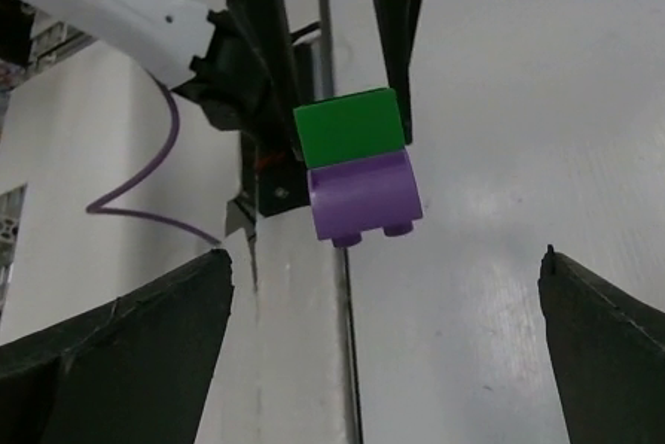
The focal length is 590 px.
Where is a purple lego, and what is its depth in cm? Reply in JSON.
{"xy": [360, 194], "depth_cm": 17.1}
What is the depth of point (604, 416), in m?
0.099
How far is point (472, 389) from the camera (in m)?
0.439
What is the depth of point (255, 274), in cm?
58.1
